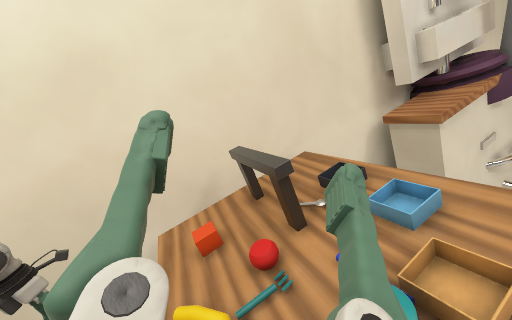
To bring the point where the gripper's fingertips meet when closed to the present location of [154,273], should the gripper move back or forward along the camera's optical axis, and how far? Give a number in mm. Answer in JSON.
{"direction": "back", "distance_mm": 82}

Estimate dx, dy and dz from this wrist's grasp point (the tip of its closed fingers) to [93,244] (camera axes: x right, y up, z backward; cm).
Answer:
(-4.3, -2.4, 7.9)

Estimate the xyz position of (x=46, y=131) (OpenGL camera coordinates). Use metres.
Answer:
(-0.605, 0.082, -0.624)

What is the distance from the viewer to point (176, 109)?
2.478 ft

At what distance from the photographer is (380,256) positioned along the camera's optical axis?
0.276 feet

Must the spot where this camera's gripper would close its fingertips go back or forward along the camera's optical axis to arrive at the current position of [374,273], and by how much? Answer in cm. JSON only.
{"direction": "back", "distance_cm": 5.9}

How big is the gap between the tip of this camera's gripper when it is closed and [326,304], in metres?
0.316

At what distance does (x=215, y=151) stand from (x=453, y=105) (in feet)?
3.227

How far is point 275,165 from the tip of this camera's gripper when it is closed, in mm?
301

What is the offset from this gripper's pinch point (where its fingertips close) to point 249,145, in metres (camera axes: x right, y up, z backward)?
(-0.027, 0.058, -0.752)

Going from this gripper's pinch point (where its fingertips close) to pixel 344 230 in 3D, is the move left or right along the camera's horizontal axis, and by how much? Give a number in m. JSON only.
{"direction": "right", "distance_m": 0.042}

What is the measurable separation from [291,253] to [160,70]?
68.3 cm

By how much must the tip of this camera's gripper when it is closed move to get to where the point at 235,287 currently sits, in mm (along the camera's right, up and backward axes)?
(-40, -253, -289)

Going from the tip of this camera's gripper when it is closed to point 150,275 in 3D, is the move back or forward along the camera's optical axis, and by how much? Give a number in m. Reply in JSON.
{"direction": "back", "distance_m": 0.083}

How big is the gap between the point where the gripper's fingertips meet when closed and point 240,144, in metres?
0.740

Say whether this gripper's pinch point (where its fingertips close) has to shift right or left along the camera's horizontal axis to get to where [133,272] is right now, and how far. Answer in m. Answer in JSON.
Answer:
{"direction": "left", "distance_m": 0.029}

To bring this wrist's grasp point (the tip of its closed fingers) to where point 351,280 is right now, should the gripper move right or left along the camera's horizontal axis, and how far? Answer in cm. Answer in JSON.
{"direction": "right", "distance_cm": 3.5}

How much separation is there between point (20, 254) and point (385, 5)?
1617mm

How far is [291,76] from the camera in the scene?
918 millimetres

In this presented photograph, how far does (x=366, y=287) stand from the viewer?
0.072 meters
